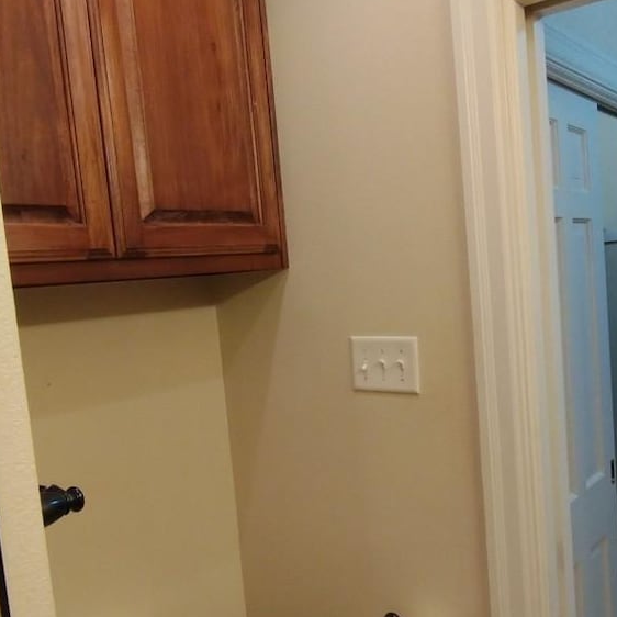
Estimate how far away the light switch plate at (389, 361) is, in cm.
145.8
